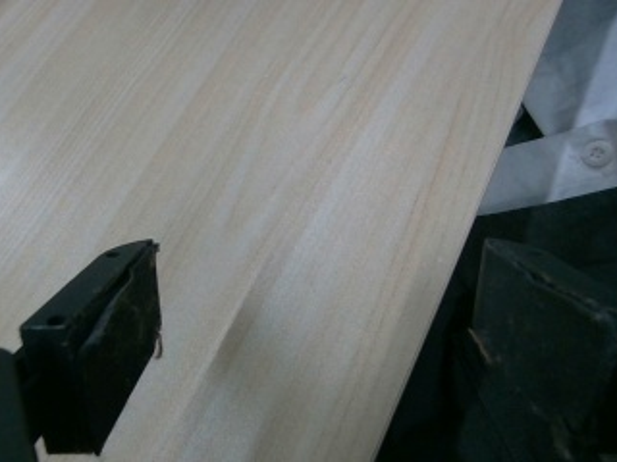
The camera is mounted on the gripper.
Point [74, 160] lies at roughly 154 mm from the camera.
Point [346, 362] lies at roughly 112 mm from the camera.
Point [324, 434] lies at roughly 106 mm from the camera.
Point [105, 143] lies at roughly 155 mm from the camera.
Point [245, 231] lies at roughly 131 mm from the camera.
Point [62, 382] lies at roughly 61 mm from the camera.
